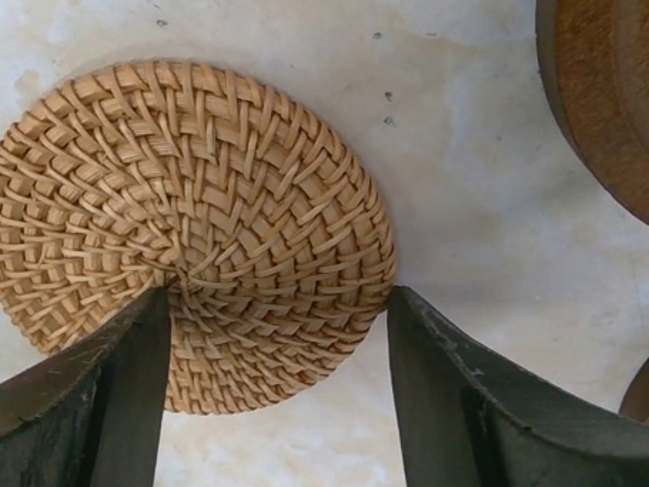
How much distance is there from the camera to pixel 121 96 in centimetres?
12.2

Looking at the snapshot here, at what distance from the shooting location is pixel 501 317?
15.9cm

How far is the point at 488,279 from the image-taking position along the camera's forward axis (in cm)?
15.2

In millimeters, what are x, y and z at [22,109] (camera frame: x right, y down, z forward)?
(-66, -29, 130)

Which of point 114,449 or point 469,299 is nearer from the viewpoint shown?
point 114,449

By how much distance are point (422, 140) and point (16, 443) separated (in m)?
0.097

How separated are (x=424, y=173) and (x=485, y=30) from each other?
33 millimetres

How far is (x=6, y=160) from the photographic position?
0.432 ft

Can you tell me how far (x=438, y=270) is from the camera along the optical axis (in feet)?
0.495

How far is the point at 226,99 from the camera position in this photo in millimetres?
123

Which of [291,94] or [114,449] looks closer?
[114,449]

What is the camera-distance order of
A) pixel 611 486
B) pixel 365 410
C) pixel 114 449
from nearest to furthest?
pixel 611 486, pixel 114 449, pixel 365 410

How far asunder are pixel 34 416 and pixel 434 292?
0.102m

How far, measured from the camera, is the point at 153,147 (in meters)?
0.129

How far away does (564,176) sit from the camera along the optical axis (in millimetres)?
136

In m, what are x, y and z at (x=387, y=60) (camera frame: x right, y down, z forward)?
(0.012, -0.037, 0.123)

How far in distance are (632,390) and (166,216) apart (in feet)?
0.425

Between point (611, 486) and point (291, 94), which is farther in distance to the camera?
point (291, 94)

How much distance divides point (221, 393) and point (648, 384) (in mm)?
111

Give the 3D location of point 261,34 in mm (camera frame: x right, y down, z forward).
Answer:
(-13, -41, 120)

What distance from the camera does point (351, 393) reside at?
0.175 m

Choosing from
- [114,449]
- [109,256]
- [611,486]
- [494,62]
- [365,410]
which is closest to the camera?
[611,486]

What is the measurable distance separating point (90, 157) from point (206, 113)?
28 millimetres
